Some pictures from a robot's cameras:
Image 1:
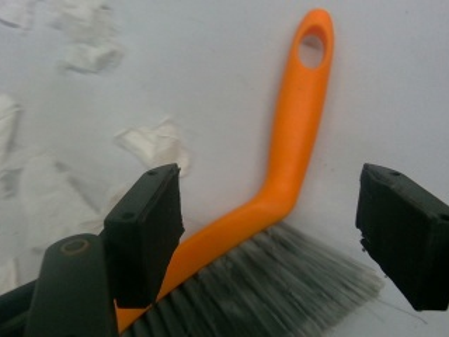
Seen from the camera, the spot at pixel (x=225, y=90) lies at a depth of 17.6 centimetres.
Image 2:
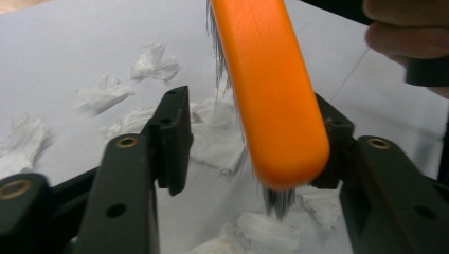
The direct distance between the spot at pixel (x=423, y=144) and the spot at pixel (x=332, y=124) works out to 20.7 centimetres.
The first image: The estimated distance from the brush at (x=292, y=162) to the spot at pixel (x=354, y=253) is 6.0 centimetres.
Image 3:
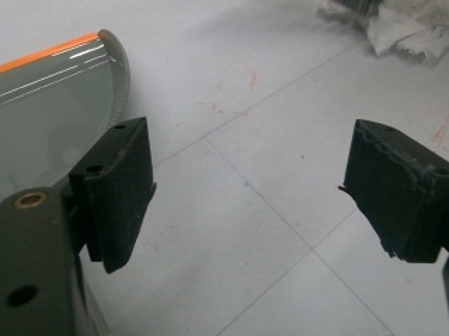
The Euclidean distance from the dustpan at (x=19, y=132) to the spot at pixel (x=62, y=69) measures 5.7 centimetres.
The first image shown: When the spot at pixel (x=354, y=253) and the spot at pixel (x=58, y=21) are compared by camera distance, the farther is the spot at pixel (x=58, y=21).
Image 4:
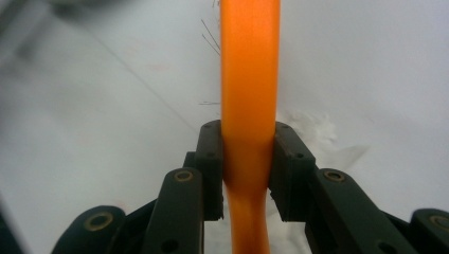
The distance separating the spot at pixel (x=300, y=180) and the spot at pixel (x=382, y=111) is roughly 11.0 centimetres.
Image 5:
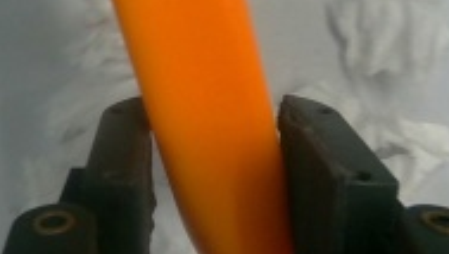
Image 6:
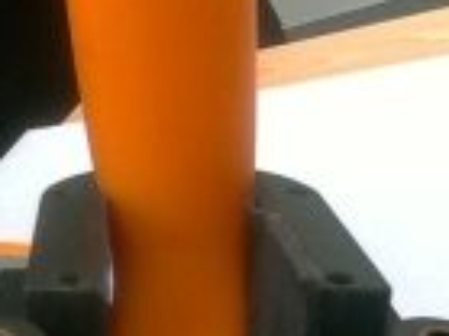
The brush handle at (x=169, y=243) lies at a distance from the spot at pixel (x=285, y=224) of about 1.5 centimetres.
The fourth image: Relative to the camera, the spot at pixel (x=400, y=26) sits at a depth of 15.3 centimetres.
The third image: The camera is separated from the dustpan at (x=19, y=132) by 19.2 centimetres.
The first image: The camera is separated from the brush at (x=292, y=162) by 15.2 centimetres.
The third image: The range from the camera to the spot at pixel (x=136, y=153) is 9.6 centimetres.
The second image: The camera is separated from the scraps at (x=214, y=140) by 19.2 centimetres.
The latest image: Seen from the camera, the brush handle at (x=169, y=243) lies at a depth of 9.4 centimetres.
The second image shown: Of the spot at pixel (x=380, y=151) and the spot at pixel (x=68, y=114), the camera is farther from the spot at pixel (x=68, y=114).
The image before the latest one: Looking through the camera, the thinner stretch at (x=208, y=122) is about 8.7 centimetres away.
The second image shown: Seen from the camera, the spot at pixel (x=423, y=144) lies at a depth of 21.9 centimetres.
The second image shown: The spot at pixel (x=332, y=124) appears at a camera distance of 8.1 centimetres.
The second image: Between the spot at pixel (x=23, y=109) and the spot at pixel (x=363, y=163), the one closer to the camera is the spot at pixel (x=363, y=163).
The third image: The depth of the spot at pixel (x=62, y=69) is 21.9 centimetres.
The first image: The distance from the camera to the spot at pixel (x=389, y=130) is 16.5 centimetres.
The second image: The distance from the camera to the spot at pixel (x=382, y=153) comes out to 7.2 centimetres.
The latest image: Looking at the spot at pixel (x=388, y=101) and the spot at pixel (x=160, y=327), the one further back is the spot at pixel (x=388, y=101).
